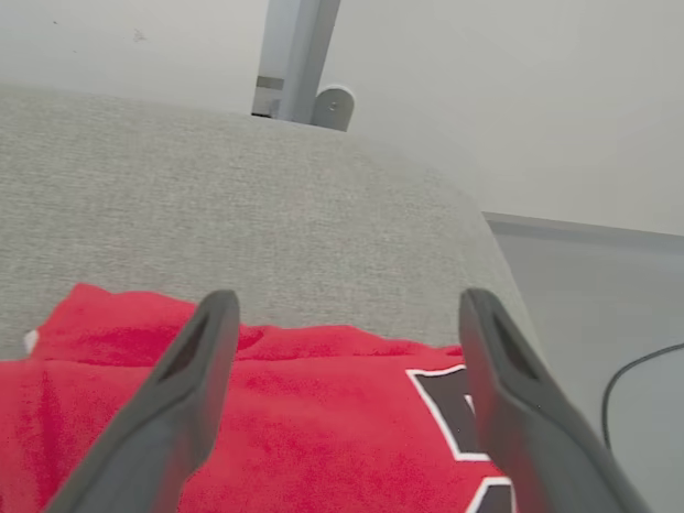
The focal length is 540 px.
<question>Compared to the point at 139,356, how much farther from the lens is the point at 451,286? Report lengths in cm. Leave out the unit.</question>
<answer>14.1</answer>
<question>From the camera, how far is the point at 583,107? Report lengths in cm. Leave out the unit.</question>
<answer>72.9</answer>
<question>How far would I have to move to get from the point at 451,286 to the point at 139,356 in a straight line? Report lengths in cm. Leave out the unit.</question>
<answer>20.4</answer>
<question>How far is the point at 326,502 to the point at 583,107? Report lengths in cm. Leave out the unit.</question>
<answer>69.5</answer>
<question>Which is further off, the point at 326,502 or the point at 499,377?</question>
<answer>point at 326,502</answer>
<question>How far is it from the point at 30,251 over to the point at 499,377? Report lengths in cm. Leave out the unit.</question>
<answer>24.7</answer>
<question>Work out whether the point at 519,167 or the point at 30,251 is the more distant one.</question>
<answer>point at 519,167</answer>
